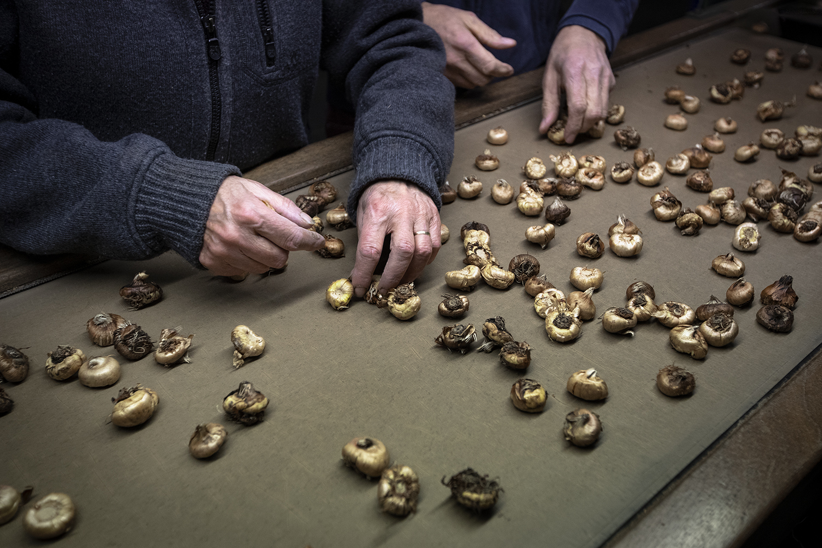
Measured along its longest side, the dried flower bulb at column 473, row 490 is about 4.7 centimetres.
